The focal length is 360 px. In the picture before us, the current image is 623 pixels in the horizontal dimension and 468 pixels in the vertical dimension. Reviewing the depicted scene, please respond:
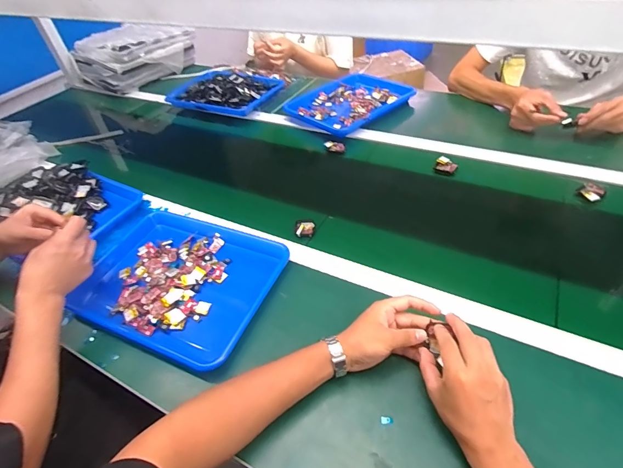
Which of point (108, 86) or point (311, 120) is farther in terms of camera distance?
point (108, 86)

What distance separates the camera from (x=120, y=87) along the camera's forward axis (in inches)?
47.26

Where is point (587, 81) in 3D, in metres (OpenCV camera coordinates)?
(0.716, -0.396, 0.927)

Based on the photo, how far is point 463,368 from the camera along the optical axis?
37.8 cm

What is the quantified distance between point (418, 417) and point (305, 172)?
155.4 centimetres

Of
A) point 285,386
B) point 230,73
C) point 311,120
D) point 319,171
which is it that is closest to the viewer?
point 285,386

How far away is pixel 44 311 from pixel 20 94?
167.3 centimetres

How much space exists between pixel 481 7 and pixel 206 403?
480 millimetres

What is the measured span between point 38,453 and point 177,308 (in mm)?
241

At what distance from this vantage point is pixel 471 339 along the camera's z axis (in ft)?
1.35

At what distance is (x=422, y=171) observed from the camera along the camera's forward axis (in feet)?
2.63

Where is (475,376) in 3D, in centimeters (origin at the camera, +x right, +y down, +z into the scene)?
(17.1, 14.9, 37.2)

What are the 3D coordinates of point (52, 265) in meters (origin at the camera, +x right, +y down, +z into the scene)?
(-0.366, 0.044, 0.504)

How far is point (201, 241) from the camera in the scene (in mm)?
668

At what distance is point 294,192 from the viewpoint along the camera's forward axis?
2.01 m

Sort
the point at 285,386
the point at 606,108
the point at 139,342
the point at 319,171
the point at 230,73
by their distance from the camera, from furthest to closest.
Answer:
the point at 319,171
the point at 230,73
the point at 606,108
the point at 139,342
the point at 285,386

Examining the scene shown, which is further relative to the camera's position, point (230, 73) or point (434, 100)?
point (230, 73)

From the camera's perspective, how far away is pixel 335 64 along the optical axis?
1.24 meters

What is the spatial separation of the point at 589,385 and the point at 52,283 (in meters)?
0.72

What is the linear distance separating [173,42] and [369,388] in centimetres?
132.3

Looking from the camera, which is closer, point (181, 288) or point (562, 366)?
point (562, 366)

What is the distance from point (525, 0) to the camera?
29.5 centimetres

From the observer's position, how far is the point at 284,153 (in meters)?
2.42
